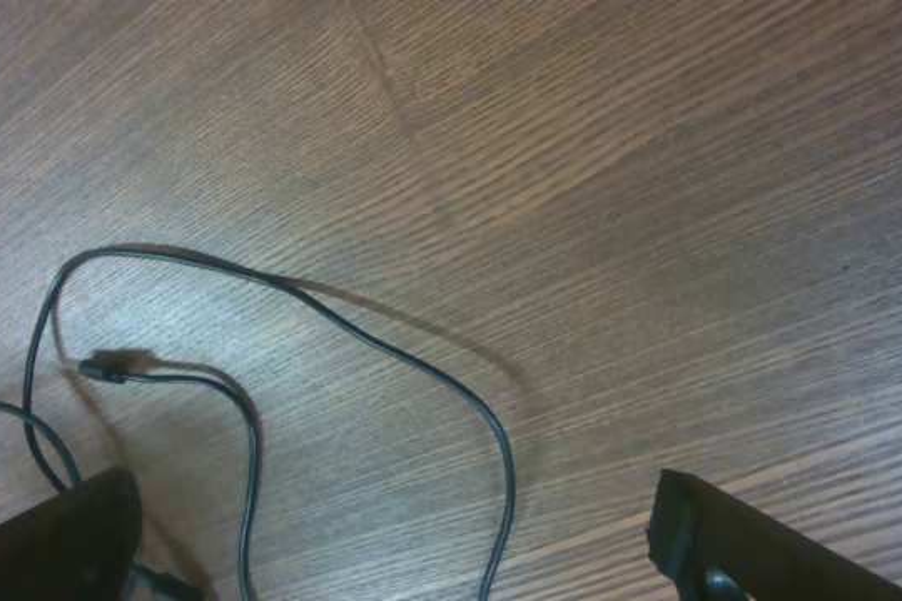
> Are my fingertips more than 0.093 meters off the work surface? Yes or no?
yes
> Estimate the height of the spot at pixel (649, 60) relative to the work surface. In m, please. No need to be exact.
0.00
